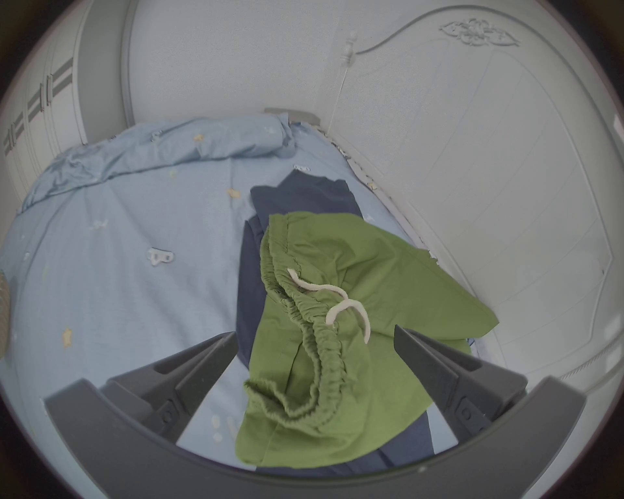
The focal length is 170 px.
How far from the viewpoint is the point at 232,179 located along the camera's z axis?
0.37 meters

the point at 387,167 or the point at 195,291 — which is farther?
the point at 387,167

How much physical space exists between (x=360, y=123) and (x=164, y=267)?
2.489ft

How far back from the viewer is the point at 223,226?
0.904 feet

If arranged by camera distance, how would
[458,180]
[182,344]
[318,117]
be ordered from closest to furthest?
[182,344] → [458,180] → [318,117]

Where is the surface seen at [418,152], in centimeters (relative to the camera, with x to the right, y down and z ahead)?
(28.0, -25.4, 35.5)

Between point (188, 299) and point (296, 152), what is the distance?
542mm

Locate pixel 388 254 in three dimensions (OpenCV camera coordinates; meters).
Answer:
(0.110, 0.007, 0.228)

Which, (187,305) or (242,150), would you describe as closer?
(187,305)

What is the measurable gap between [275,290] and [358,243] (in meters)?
0.13

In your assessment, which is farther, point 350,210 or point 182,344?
point 350,210

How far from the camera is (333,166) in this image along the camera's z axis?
516 millimetres

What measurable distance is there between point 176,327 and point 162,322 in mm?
24

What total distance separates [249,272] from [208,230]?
0.376ft

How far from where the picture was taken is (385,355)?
0.630ft

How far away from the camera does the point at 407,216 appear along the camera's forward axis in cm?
42.4

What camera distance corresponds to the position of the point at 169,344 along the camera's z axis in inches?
5.90

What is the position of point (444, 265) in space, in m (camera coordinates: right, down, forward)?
(0.312, 0.036, 0.330)

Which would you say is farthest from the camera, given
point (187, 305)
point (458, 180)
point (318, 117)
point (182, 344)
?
point (318, 117)

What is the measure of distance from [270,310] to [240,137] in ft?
1.64

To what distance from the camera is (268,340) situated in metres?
0.17

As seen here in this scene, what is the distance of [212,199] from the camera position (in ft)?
1.02

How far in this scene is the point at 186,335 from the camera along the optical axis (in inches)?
6.44
